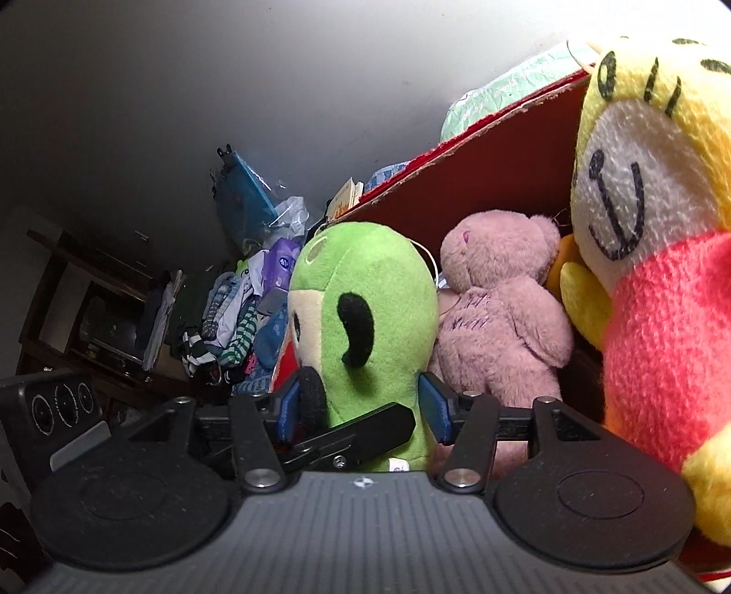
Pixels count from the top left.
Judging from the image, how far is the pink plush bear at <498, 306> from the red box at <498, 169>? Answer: Approximately 82 mm.
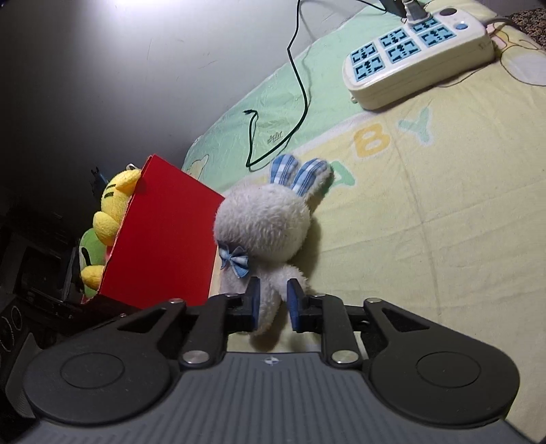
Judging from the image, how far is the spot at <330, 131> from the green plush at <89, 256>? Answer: Approximately 391 mm.
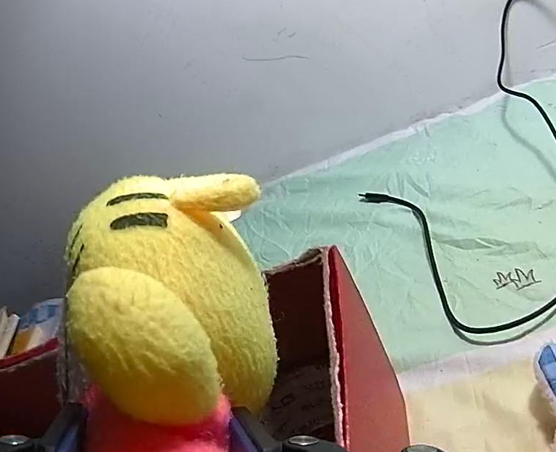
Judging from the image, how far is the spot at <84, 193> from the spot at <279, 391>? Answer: Approximately 452 mm.
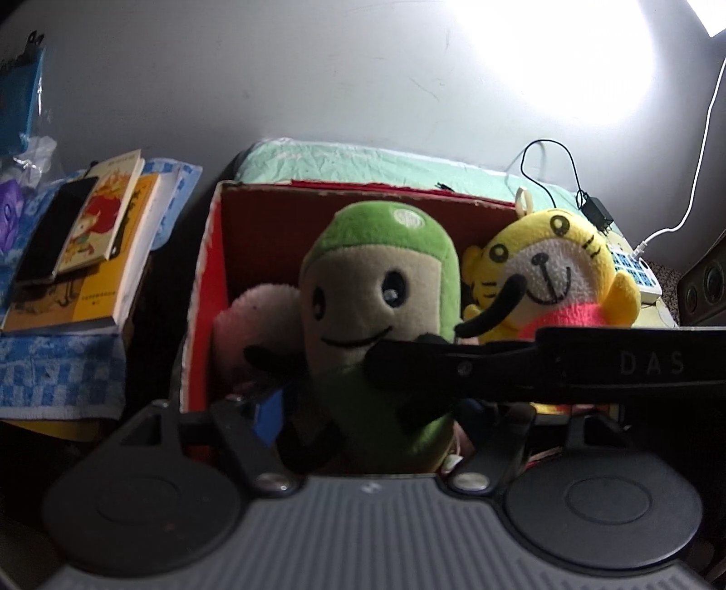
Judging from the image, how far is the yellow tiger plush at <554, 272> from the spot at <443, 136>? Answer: Approximately 434 mm.
